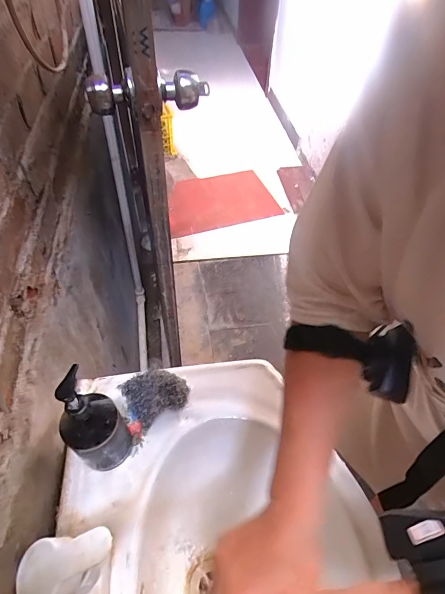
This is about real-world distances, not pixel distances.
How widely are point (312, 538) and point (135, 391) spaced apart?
1.155ft

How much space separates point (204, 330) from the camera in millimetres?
1598

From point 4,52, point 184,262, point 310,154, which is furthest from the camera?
point 310,154

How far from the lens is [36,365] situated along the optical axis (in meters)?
0.451

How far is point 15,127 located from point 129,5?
21.0 cm

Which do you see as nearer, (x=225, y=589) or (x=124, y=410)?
(x=225, y=589)

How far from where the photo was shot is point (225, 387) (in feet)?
1.969

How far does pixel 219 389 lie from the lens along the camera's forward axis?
59.7 centimetres

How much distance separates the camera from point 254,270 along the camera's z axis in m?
1.828

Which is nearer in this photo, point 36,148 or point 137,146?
point 36,148

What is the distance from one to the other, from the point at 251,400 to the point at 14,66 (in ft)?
1.989

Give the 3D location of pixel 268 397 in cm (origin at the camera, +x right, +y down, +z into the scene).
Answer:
(7.6, 16.4, 59.0)

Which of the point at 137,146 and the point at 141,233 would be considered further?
the point at 141,233

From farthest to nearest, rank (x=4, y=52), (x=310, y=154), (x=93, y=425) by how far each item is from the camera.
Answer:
(x=310, y=154)
(x=4, y=52)
(x=93, y=425)

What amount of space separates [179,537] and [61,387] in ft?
1.058

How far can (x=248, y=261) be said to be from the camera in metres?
1.859

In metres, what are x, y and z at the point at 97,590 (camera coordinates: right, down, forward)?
(-0.136, 0.320, 0.394)

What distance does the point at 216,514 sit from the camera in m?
0.564

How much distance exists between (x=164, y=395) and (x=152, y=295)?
1.143m

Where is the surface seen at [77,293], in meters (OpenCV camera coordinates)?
(-0.265, -0.006, 0.660)

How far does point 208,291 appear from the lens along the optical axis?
1.713 meters

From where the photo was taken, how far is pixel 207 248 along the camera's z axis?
1.918m

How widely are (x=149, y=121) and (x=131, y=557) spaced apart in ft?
1.904
